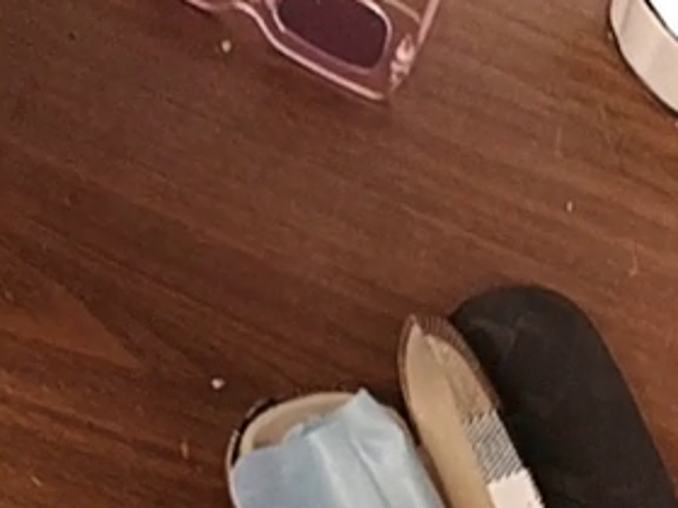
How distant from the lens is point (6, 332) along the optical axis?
262 millimetres

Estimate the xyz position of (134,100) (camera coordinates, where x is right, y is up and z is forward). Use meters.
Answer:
(-0.082, 0.062, 0.321)

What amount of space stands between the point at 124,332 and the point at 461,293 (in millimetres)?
121

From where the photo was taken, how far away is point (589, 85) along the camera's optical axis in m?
0.37

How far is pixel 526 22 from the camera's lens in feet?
1.27

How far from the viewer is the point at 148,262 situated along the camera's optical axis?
0.28 m

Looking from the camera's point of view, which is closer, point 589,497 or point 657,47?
point 589,497

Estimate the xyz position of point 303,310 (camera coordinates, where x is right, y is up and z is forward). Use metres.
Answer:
(-0.012, -0.020, 0.285)

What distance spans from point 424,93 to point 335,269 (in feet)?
0.33

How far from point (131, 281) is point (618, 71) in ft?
0.83

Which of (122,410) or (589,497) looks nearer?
(589,497)

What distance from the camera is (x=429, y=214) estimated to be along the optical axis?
31.7 centimetres

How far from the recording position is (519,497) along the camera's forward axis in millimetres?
180

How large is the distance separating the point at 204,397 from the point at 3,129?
0.14 m

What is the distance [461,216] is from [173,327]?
11.9 cm

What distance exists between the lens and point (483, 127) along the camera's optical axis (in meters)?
0.35

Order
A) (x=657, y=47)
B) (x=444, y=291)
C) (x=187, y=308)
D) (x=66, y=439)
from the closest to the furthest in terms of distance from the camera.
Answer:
1. (x=66, y=439)
2. (x=187, y=308)
3. (x=444, y=291)
4. (x=657, y=47)

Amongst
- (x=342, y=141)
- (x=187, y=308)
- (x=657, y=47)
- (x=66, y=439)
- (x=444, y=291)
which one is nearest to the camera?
(x=66, y=439)

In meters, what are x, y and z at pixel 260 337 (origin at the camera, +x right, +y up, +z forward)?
(-0.027, -0.028, 0.277)

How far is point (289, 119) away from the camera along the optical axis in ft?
1.08

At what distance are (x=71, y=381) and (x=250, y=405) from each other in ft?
0.20

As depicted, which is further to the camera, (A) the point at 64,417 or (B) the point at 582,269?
(B) the point at 582,269

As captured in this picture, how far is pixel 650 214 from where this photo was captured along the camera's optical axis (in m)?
0.34
